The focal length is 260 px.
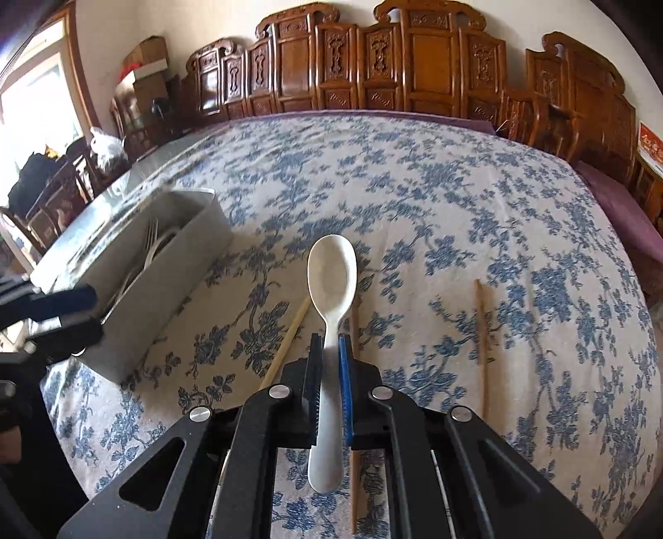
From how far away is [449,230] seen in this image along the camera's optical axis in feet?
0.749

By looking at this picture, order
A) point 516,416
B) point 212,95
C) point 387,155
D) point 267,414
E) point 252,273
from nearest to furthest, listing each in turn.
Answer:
point 267,414 < point 516,416 < point 252,273 < point 387,155 < point 212,95

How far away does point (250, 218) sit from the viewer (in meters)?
0.281

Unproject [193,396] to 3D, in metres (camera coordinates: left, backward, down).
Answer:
(0.098, -0.151, 0.083)

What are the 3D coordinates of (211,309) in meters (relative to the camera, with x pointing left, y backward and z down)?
(0.101, -0.201, 0.026)

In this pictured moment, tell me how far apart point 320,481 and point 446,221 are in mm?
244

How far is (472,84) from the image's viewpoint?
738 mm

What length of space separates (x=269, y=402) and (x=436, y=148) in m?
0.443

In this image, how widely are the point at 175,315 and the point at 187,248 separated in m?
0.062

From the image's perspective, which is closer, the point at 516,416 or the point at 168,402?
the point at 516,416

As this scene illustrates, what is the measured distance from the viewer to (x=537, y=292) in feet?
0.551

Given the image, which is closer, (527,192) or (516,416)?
(516,416)

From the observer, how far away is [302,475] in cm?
11.4

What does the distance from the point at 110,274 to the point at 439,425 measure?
0.333m

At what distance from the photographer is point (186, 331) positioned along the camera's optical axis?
18.9 centimetres

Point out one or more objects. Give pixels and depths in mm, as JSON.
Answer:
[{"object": "white spoon", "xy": [332, 274], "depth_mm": 166}, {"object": "tray", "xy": [166, 282], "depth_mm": 187}]

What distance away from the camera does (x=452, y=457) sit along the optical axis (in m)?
0.054

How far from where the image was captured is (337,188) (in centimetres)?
29.9
